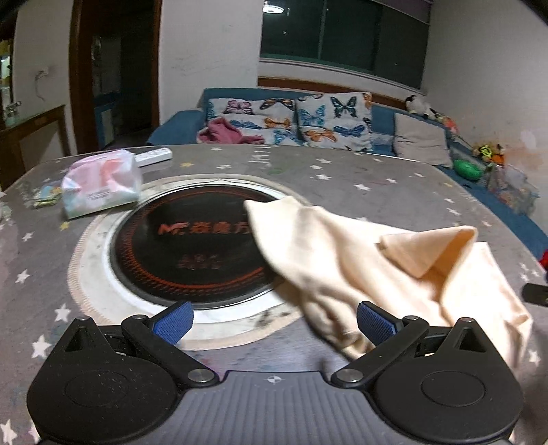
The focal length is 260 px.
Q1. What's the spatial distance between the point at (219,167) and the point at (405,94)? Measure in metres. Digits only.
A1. 2.79

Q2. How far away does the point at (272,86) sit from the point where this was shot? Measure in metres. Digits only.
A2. 1.86

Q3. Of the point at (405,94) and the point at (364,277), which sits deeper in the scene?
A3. point at (405,94)

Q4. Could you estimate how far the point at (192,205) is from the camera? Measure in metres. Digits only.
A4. 0.34

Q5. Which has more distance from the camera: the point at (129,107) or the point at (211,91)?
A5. point at (129,107)

